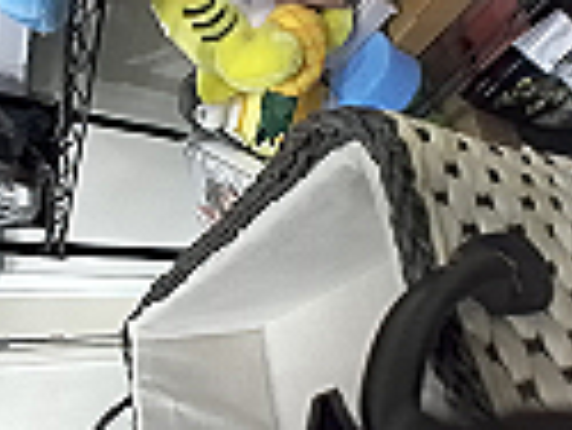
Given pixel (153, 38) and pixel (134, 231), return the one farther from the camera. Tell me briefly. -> Probably pixel (134, 231).
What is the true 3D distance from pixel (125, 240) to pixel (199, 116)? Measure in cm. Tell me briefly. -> Straight line: 86.2 cm.
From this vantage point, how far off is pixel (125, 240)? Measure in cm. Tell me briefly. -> I'd say 138.7 cm.
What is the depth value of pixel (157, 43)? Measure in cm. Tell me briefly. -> Roughly 84.3 cm.
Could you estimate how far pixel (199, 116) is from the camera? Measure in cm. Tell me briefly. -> The camera is 67.1 cm from pixel (199, 116).
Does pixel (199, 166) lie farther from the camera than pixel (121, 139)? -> no
